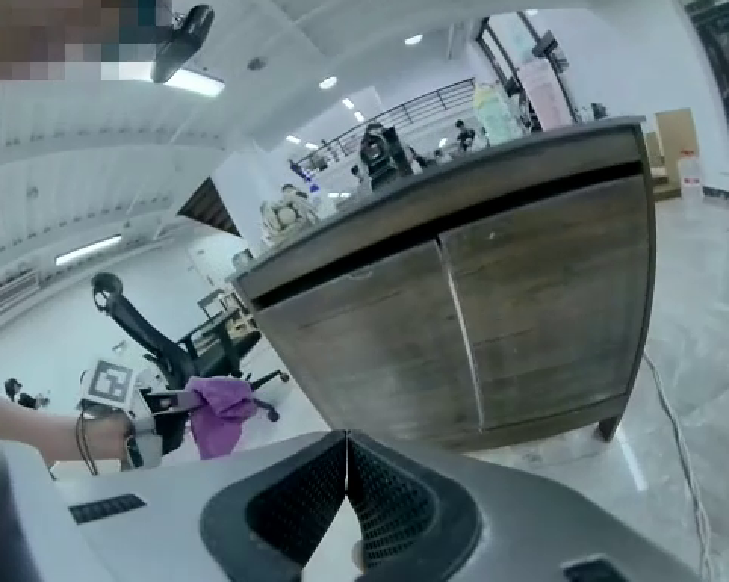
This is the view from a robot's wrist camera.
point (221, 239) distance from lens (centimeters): 529.2
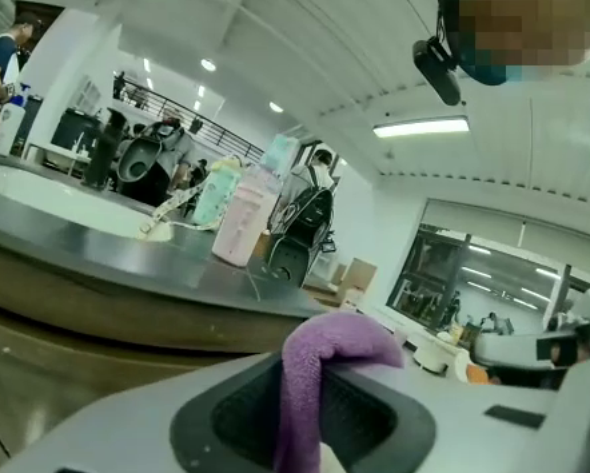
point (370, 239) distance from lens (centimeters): 390.0
